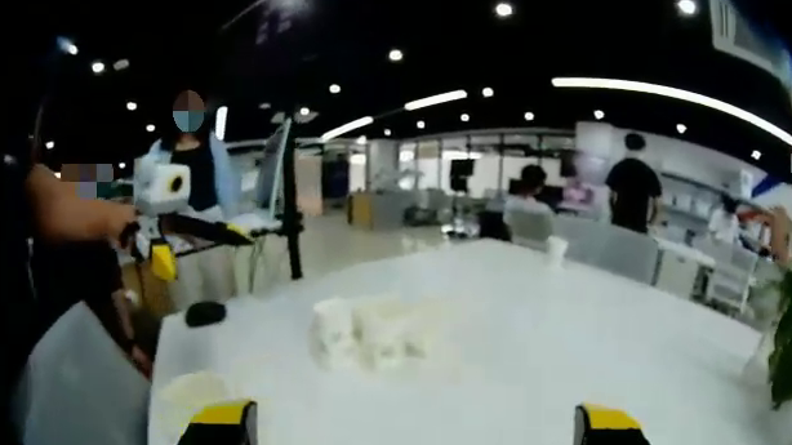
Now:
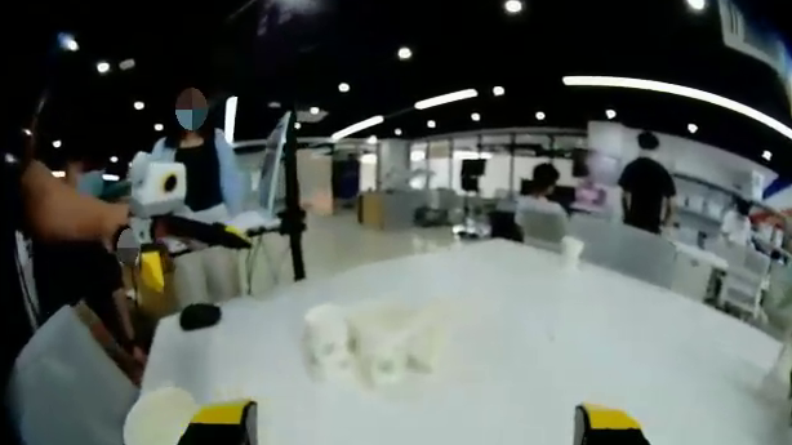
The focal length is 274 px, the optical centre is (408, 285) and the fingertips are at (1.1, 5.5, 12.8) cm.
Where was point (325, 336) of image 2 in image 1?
[332, 325]
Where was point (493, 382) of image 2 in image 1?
[485, 373]
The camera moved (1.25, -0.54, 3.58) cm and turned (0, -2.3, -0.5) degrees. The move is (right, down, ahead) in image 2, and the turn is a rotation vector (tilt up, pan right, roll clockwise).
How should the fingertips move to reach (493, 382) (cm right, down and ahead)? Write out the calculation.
Same point in image 1: (485, 373)
Lens distortion: too large to triangulate
Depth ~ 34.2 cm
Right of the camera ~ 11.5 cm
Down from the camera ~ 13.1 cm
From the fingertips = (right, down, depth) - fingertips = (11.5, 13.1, 34.2) - (1.1, 5.5, 12.8) = (10.4, 7.6, 21.4) cm
Would the fingertips close on that exact spot? no
